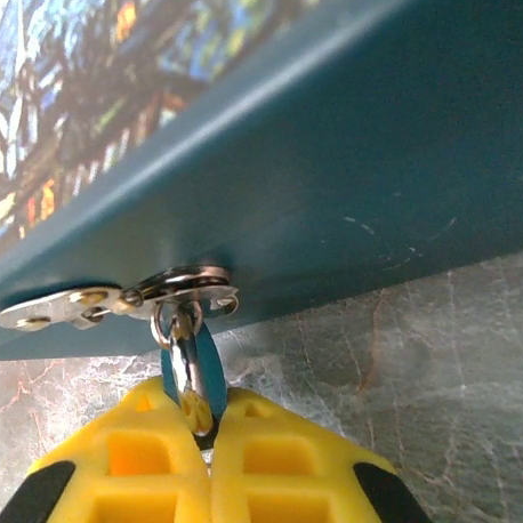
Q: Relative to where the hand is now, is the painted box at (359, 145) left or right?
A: Right, that's it.
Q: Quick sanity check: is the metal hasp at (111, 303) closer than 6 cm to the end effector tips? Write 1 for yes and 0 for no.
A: 1
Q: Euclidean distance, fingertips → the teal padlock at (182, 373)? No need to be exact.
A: It's 2 cm.
